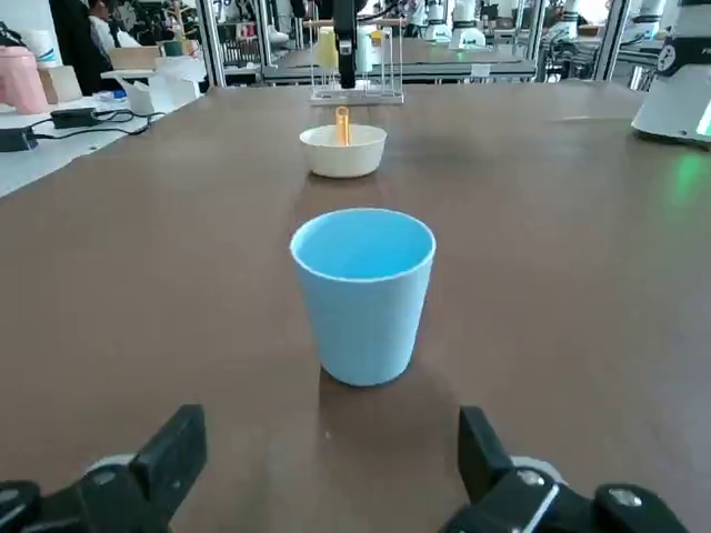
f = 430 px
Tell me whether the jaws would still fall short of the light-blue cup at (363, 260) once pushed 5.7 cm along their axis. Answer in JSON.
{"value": true}
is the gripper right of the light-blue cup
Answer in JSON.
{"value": false}
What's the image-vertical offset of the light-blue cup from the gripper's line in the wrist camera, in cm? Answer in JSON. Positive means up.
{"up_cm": 4.4}
